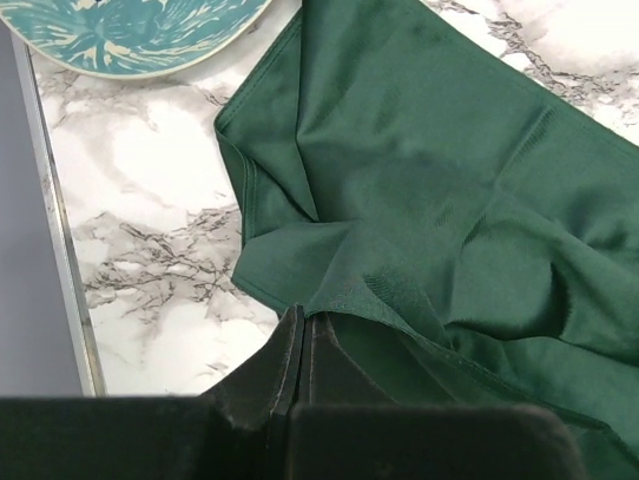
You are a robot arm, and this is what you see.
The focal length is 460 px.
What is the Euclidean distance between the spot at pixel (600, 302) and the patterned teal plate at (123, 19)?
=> Roughly 331 millimetres.
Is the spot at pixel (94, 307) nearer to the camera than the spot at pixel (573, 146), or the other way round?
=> The spot at pixel (573, 146).
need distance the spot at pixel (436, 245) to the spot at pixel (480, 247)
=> Roughly 26 millimetres.
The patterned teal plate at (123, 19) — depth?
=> Roughly 285 millimetres.
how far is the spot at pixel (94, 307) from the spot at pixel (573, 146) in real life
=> Roughly 326 millimetres.
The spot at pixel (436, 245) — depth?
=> Roughly 279 millimetres.
